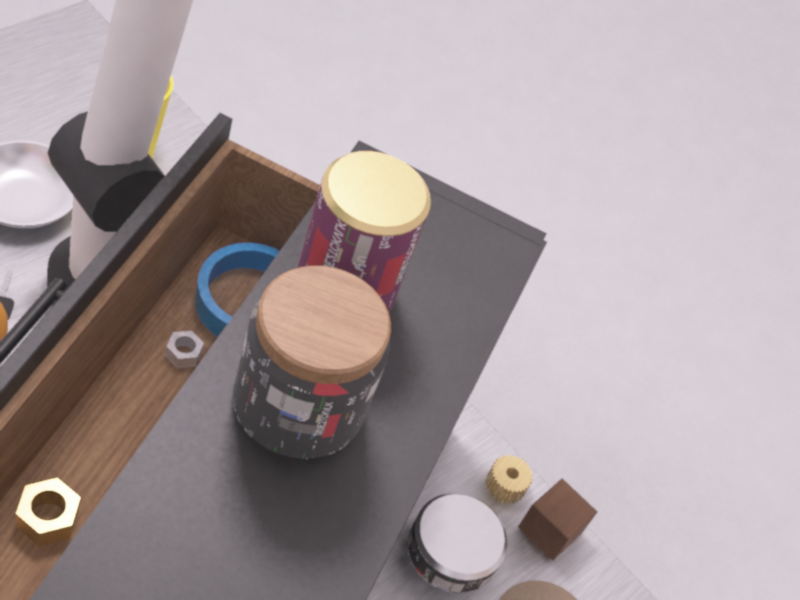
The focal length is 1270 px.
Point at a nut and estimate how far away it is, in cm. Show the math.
Location: (184, 341)
Edge pixels: (175, 366), (192, 332)
Apparent span = sqrt((192 - 175)^2 + (366 - 332)^2) = 38 px
Real span: about 3.1 cm
Distance from the camera = focal length * real span / apparent span = 1270 * 3.1 / 38 = 103.6 cm
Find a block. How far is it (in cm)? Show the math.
Location: (557, 519)
Edge pixels: (534, 542), (579, 495)
Apparent span = sqrt((579 - 534)^2 + (542 - 495)^2) = 65 px
Real span: about 6.1 cm
Distance from the camera = focal length * real span / apparent span = 1270 * 6.1 / 65 = 119.2 cm
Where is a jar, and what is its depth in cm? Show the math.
Location: (311, 361)
Edge pixels: (280, 453), (341, 270)
Apparent span = sqrt((341 - 280)^2 + (453 - 270)^2) = 193 px
Real span: about 12.4 cm
Distance from the camera = focal length * real span / apparent span = 1270 * 12.4 / 193 = 81.6 cm
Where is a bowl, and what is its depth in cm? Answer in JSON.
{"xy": [30, 186], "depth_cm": 128.6}
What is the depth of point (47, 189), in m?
1.289
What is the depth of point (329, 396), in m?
0.768
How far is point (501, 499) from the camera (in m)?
1.191
